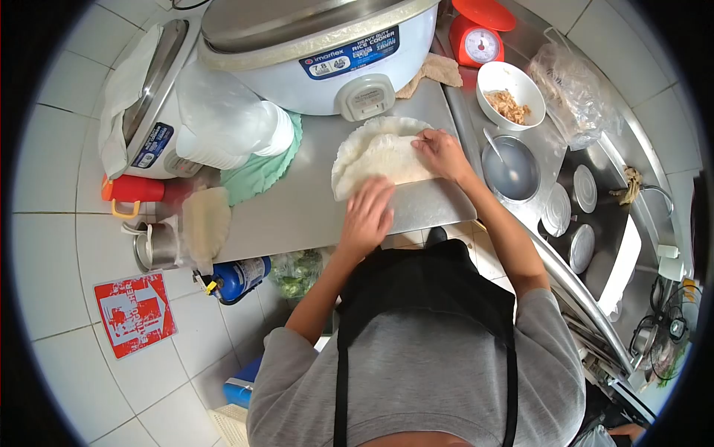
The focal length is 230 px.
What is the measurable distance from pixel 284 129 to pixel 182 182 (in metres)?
0.52

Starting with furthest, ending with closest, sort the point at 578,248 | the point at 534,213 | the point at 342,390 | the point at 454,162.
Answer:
1. the point at 578,248
2. the point at 534,213
3. the point at 454,162
4. the point at 342,390

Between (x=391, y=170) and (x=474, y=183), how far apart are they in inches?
6.00

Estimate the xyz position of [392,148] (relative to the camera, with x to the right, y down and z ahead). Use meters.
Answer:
(0.058, -0.150, 0.406)

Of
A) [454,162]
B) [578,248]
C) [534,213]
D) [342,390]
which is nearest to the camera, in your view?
[342,390]

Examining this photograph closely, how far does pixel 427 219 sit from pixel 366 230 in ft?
0.45

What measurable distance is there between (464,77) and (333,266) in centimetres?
51.0

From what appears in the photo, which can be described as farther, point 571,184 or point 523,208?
point 571,184

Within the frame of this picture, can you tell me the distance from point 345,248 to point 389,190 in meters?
0.12

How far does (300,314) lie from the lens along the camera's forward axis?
1.194 feet

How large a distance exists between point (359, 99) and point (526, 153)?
1.279 ft

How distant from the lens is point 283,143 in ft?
1.42

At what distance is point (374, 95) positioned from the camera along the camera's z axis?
0.32m

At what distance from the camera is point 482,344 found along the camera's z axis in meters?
0.20

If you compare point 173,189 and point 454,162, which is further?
point 173,189

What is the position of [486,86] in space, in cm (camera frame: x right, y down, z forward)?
(32.9, -37.4, 44.7)

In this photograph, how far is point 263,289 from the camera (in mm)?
1168

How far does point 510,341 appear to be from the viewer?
0.651ft

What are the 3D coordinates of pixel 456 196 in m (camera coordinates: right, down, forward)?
(0.189, -0.065, 0.424)

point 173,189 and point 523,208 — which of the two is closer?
point 523,208

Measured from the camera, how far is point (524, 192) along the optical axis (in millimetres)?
426

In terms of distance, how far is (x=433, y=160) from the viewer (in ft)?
1.18

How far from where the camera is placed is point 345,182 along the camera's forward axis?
0.42 meters
